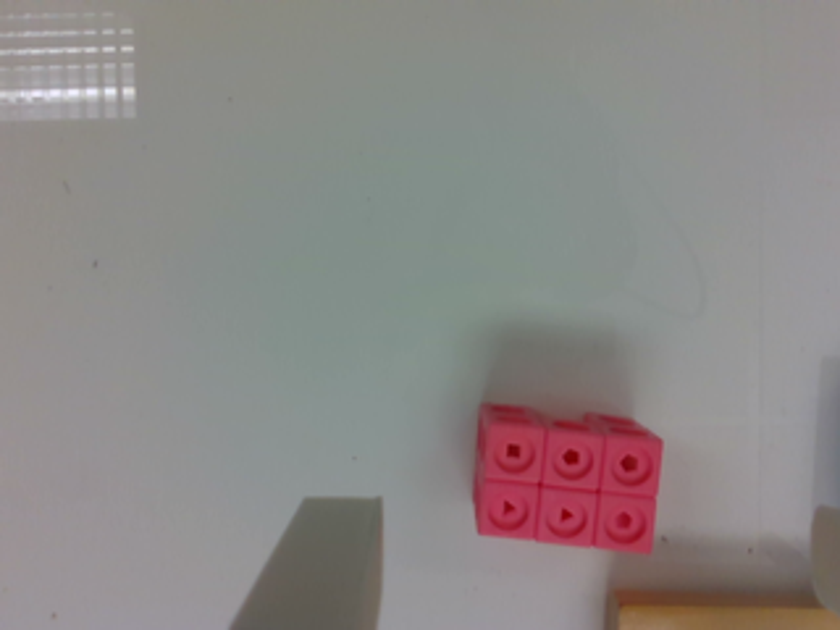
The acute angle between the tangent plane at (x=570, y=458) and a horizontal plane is 3°.
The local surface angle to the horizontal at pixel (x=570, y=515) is 8°.
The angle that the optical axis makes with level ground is 87°.
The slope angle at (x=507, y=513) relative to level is 1°.
